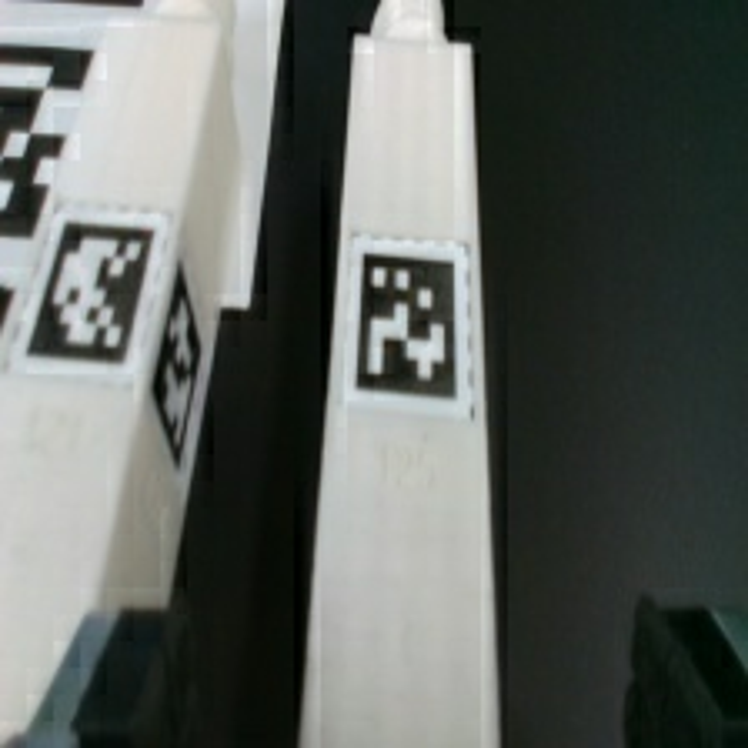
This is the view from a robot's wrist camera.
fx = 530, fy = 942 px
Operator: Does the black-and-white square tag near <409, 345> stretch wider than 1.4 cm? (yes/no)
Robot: Yes
